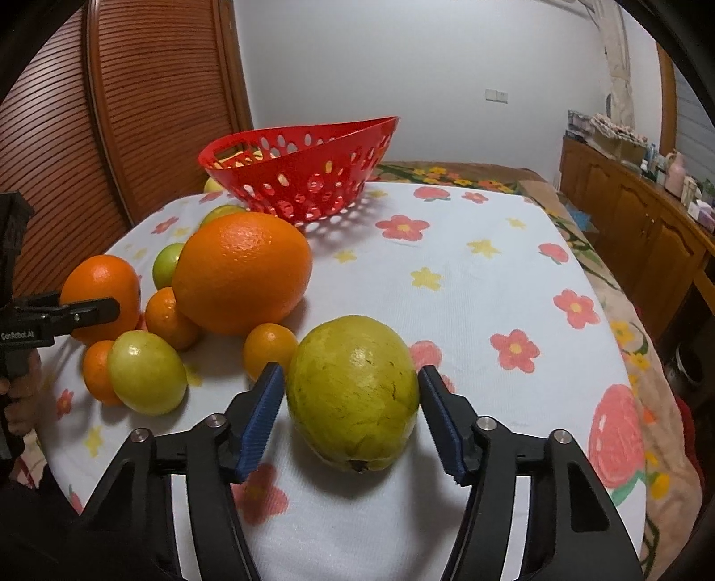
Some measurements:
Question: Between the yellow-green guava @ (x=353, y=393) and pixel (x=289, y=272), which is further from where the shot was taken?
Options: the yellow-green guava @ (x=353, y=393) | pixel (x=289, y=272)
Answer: pixel (x=289, y=272)

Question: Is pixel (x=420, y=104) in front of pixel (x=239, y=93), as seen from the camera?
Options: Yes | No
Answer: No

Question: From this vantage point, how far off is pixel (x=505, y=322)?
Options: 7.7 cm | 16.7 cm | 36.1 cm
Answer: 16.7 cm

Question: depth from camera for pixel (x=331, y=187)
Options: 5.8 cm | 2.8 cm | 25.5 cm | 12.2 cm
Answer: 25.5 cm

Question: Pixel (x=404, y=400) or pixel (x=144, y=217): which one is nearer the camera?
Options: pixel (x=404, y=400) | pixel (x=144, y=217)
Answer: pixel (x=404, y=400)

